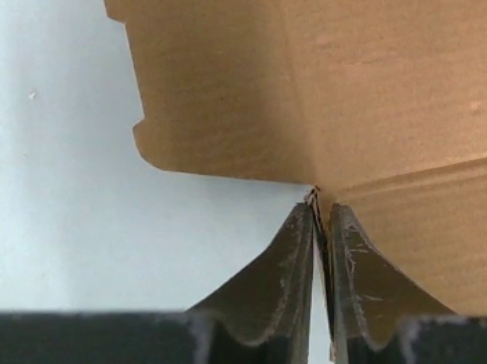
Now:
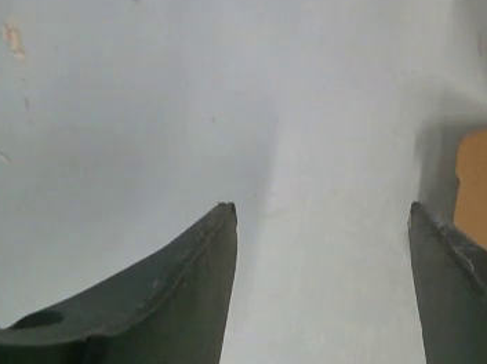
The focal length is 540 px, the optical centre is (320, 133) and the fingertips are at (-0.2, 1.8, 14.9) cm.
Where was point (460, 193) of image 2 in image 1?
[130, 48]
